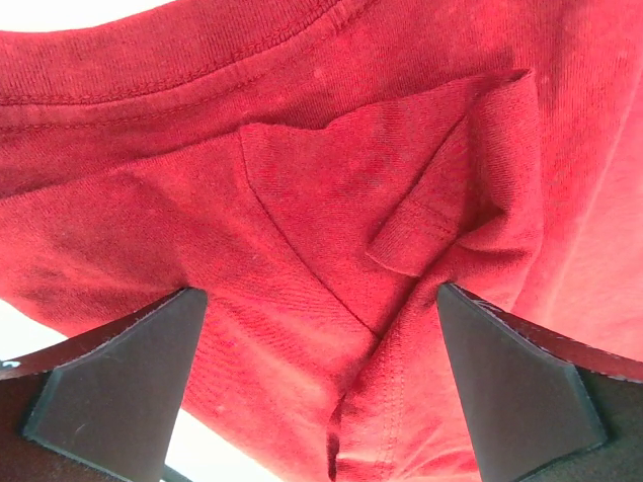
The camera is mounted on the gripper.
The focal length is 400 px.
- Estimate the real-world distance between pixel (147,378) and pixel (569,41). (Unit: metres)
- That's roughly 0.164 metres.
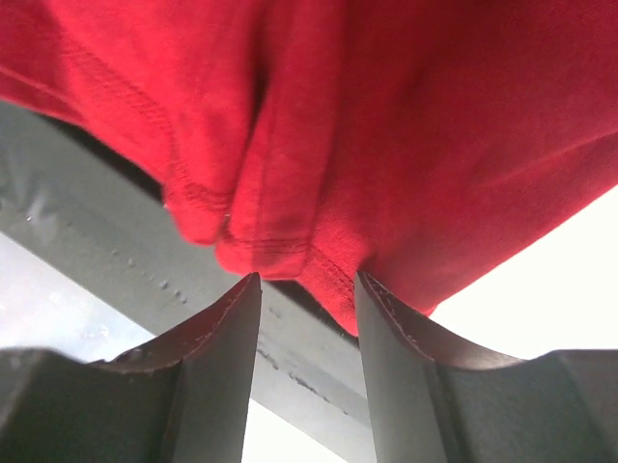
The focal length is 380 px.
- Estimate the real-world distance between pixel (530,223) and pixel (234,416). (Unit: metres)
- That's roughly 0.111 metres.
